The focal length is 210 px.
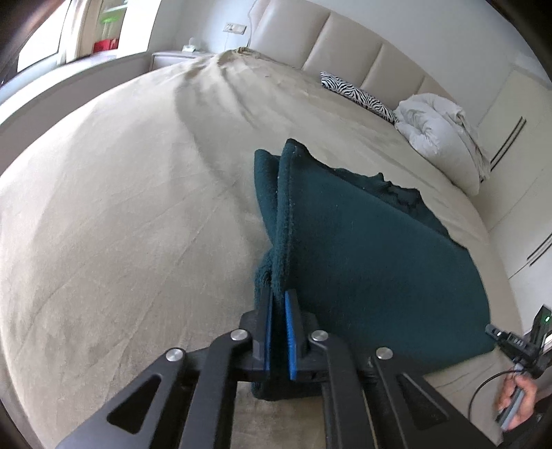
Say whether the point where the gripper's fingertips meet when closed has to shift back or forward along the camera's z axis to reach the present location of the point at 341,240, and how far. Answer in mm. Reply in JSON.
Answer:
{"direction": "forward", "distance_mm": 37}

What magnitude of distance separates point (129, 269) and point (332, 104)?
84.4 centimetres

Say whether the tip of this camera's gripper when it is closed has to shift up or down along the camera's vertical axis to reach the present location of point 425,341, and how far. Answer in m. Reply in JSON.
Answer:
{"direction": "down", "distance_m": 0.061}

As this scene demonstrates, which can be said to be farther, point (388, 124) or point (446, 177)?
point (388, 124)

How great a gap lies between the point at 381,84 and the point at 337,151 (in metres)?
1.448

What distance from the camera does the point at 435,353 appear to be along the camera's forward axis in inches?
5.39

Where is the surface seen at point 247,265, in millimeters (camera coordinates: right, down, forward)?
(-20, 19, 151)

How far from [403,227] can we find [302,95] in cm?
58.6

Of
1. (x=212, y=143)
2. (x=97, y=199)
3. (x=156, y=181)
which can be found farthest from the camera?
(x=212, y=143)

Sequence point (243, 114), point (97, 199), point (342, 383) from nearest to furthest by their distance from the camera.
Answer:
point (342, 383) → point (97, 199) → point (243, 114)

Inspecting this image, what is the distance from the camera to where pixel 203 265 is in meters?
0.137

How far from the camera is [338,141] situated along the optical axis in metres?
0.395

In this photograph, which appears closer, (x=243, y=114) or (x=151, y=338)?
(x=151, y=338)

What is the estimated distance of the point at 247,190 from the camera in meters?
0.199

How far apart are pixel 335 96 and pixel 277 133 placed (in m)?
0.869

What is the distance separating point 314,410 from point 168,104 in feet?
1.297

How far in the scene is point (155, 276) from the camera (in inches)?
4.65

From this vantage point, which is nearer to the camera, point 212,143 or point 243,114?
point 212,143

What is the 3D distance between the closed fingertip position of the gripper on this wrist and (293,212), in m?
0.063

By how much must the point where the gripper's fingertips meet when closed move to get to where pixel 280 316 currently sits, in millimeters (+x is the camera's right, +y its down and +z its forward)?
(3, 6, -24)

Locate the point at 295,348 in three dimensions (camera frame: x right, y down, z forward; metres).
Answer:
(0.008, 0.041, 0.071)

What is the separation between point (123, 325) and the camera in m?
0.092

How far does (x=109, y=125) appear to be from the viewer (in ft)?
0.592

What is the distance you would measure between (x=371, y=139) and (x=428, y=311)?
21.94 inches

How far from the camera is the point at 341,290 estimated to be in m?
0.148

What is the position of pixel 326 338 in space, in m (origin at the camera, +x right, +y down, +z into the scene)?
(0.020, 0.039, 0.074)

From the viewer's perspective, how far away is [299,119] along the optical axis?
389 mm
